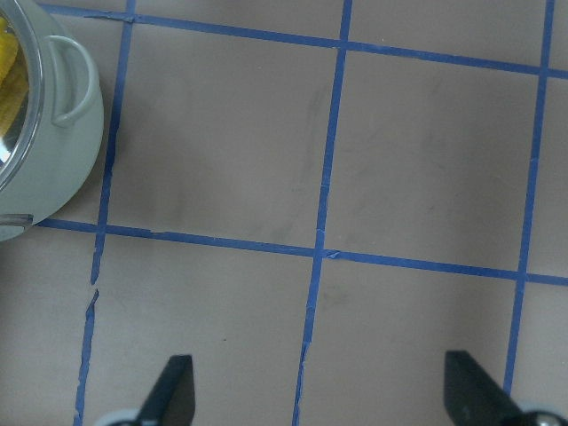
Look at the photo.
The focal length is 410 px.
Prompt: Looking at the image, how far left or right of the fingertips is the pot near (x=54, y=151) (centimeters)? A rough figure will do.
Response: 21 centimeters left, roughly.

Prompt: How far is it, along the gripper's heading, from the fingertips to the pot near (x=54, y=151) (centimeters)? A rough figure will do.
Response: 20 centimeters in the pointing direction.

